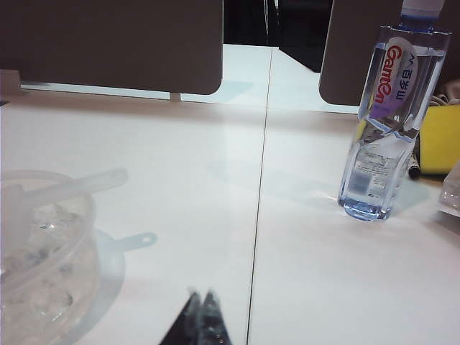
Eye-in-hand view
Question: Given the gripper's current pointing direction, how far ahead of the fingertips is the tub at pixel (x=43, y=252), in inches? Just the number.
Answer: 5.4

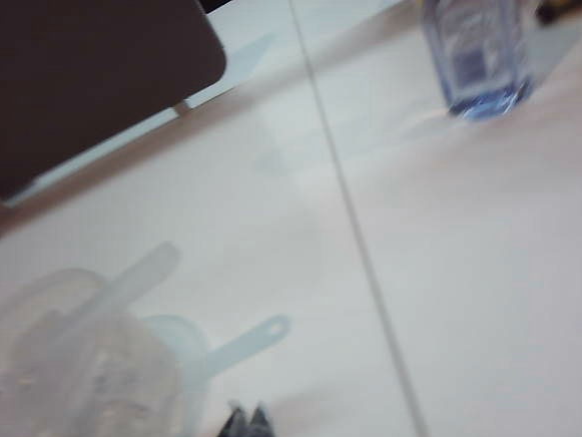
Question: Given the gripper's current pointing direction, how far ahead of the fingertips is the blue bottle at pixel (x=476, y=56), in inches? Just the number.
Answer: 10.9

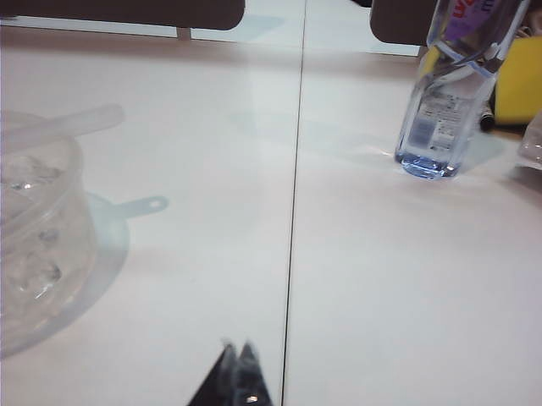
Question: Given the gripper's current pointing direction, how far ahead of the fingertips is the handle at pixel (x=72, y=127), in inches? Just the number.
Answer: 12.4

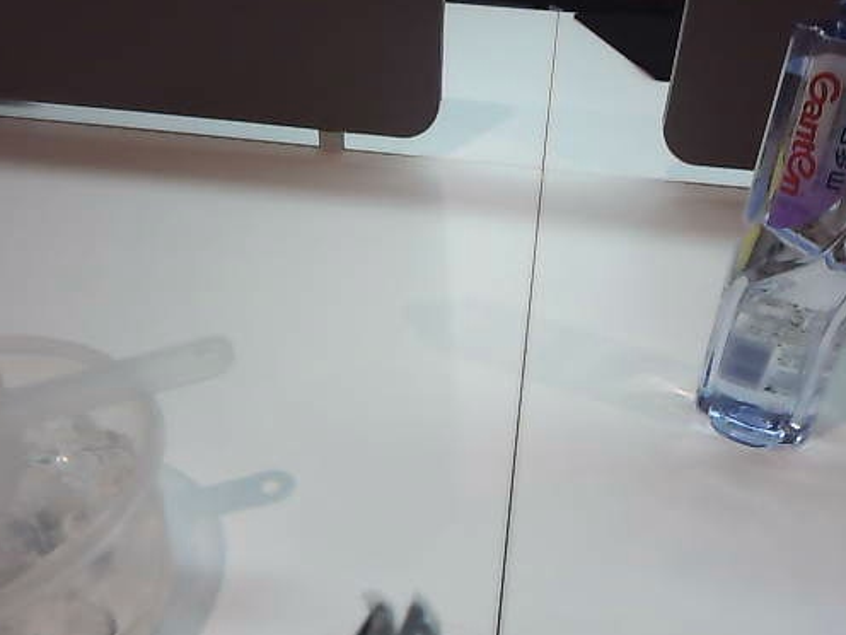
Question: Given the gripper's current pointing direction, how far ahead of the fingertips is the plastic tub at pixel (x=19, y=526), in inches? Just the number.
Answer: 5.8

